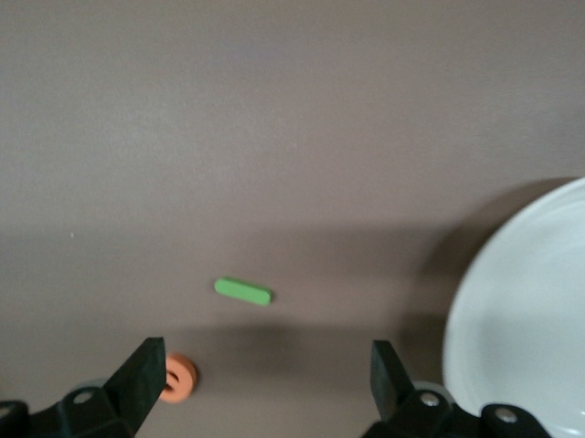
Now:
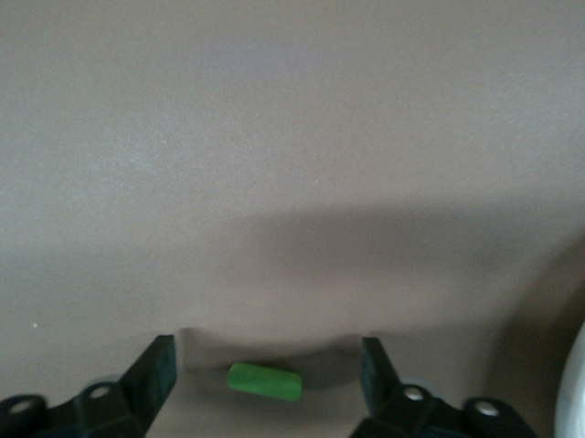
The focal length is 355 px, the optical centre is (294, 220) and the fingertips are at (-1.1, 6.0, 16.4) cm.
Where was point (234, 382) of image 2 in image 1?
[220, 288]
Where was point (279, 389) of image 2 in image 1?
[253, 295]
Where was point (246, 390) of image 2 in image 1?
[229, 294]
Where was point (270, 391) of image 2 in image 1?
[246, 296]
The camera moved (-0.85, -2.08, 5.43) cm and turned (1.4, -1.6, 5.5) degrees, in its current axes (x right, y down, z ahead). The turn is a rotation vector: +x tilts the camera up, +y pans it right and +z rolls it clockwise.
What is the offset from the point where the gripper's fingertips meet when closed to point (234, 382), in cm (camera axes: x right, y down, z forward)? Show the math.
Same point in image 1: (220, 288)
Lens distortion: small
Without the rotation = (220, 288) rotated by (-1.4, 1.6, -5.5) degrees = (237, 303)
Parallax in y = 303 − 382 = -79 px
Pixels from centre = 303 − 220 = 83 px
Depth = (focal length × move down − pixels from centre × move ahead) ÷ parallax = (355 × (-2.08) − 83 × 5.43) ÷ (-79) = (-738.4 − 450.69) ÷ (-79) = -1189.09 ÷ (-79) = 15.1 cm
Right of the camera = (x − centre x) × depth ÷ focal length = (234 − 294) × 15.1 ÷ 355 = -2.6 cm
Down from the camera = (y − centre y) × depth ÷ focal length = (382 − 220) × 15.1 ÷ 355 = 6.9 cm
From the fingertips = (right, down, depth) − fingertips = (-2.6, 6.9, 15.1) − (-1.1, 6.0, 16.4) = (-1.5, 0.9, -1.3) cm
Would closing now pinch that exact spot? yes
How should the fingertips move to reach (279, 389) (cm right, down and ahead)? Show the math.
Same point in image 1: (253, 295)
Lens distortion: small
Without the rotation = (253, 295) rotated by (-1.4, 1.6, -5.5) degrees = (271, 307)
Parallax in y = 307 − 389 = -82 px
Pixels from centre = 307 − 220 = 87 px
Depth = (focal length × move down − pixels from centre × move ahead) ÷ parallax = (355 × (-2.08) − 87 × 5.43) ÷ (-82) = (-738.4 − 472.41) ÷ (-82) = -1210.81 ÷ (-82) = 14.8 cm
Right of the camera = (x − centre x) × depth ÷ focal length = (279 − 294) × 14.8 ÷ 355 = -0.6 cm
Down from the camera = (y − centre y) × depth ÷ focal length = (389 − 220) × 14.8 ÷ 355 = 7.0 cm
From the fingertips = (right, down, depth) − fingertips = (-0.6, 7.0, 14.8) − (-1.1, 6.0, 16.4) = (0.5, 1.0, -1.6) cm
Would closing now pinch that exact spot? yes
